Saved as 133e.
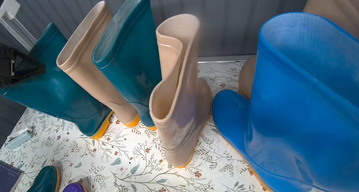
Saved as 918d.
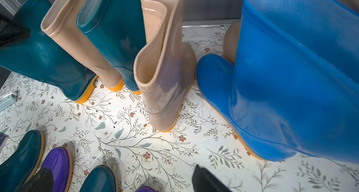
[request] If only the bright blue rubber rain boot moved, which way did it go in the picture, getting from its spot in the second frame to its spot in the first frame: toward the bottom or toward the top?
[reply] toward the bottom
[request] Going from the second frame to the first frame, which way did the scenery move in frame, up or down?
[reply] down
